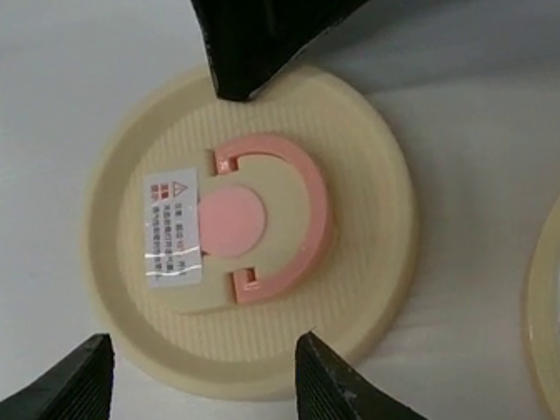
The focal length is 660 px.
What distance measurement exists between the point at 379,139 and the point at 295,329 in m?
0.064

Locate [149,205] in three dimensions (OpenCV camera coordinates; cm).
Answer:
(-4.5, -0.1, 22.0)

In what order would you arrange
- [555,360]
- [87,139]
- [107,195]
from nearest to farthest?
[555,360] → [107,195] → [87,139]

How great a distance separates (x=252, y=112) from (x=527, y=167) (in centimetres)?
8.9

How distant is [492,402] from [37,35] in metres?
0.225

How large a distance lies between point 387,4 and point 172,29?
0.266 ft

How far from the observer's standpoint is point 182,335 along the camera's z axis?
0.209 meters

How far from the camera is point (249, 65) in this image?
8.50 inches

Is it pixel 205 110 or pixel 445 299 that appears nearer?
pixel 445 299

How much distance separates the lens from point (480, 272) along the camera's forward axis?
0.207 meters

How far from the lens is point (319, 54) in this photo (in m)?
0.239

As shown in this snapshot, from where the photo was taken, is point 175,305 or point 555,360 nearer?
point 555,360

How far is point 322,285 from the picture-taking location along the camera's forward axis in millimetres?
202

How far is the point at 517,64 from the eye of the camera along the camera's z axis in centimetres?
22.1

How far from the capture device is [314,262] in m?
0.200

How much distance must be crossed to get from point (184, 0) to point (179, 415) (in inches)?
6.19

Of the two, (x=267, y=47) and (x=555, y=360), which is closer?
(x=555, y=360)

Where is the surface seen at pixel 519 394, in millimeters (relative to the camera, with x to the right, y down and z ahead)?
(71, 55, 196)

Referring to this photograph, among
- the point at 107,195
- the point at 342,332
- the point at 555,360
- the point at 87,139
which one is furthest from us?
the point at 87,139

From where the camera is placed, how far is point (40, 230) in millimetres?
250

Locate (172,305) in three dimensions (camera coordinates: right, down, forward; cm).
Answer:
(-3.5, 3.1, 21.0)

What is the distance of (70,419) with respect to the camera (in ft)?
0.331

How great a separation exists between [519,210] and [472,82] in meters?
0.045
